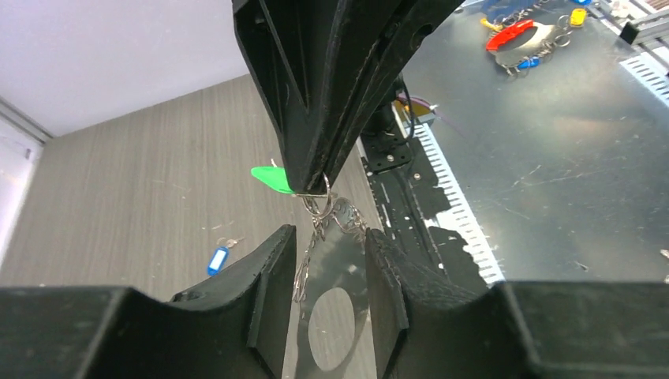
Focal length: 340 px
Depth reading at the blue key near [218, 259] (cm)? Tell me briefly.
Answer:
Depth: 54.0 centimeters.
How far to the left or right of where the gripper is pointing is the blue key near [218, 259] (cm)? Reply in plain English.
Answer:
18.2 centimeters to the left to line up with the blue key near [218, 259].
